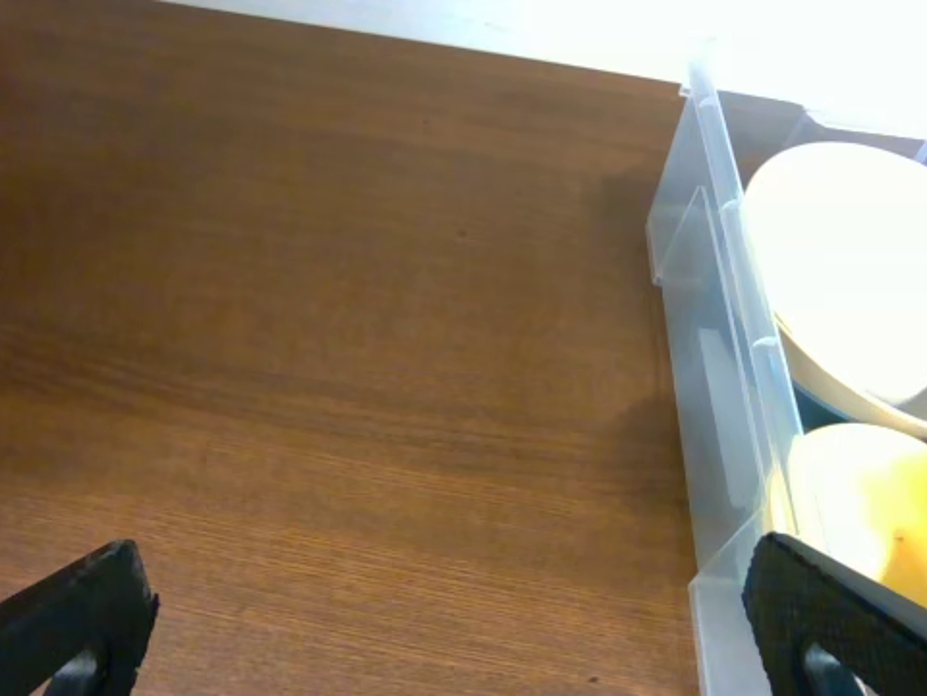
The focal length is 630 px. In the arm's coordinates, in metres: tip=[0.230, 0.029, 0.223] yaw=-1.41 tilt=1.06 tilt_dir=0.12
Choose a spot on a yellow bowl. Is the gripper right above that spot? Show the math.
Yellow bowl: pixel (893, 509)
Going straight down, the gripper lands: below the picture
Gap right in the picture ≈ 0.248 m
Gap up in the picture ≈ 0.091 m
Picture right, in the arm's axes = (cos(yaw), sin(yaw)) = (cos(-1.41), sin(-1.41)) = (0.160, -0.987)
Picture up, in the arm's axes = (-sin(yaw), cos(yaw)) = (0.987, 0.160)
Move = gap right × picture right + gap up × picture up = 0.248 × (0.160, -0.987) + 0.091 × (0.987, 0.160) = (0.129, -0.230) m
New position = tip + move = (0.230, 0.029) + (0.129, -0.230) = (0.359, -0.201) m
Distance to move = √(0.129² + (-0.230)²) = 0.264 m
Lined up (within 0.02 m)? 0.264 ≥ 0.02, so no
